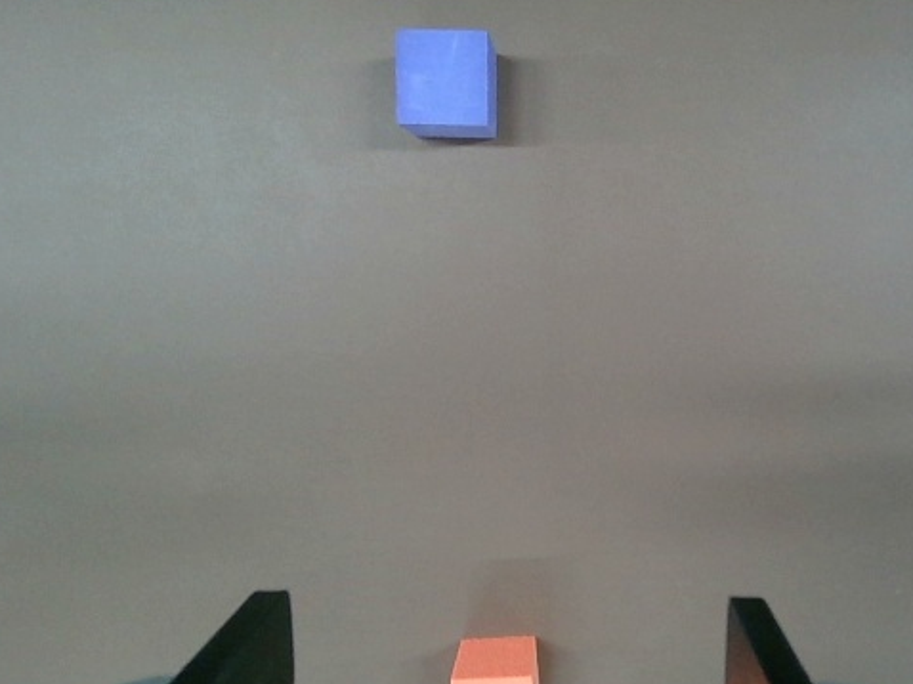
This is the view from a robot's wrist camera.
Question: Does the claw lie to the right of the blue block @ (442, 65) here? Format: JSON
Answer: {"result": true}

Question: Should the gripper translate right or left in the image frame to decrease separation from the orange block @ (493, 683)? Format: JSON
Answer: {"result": "left"}

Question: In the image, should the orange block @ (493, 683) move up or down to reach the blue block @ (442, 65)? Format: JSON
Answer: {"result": "up"}

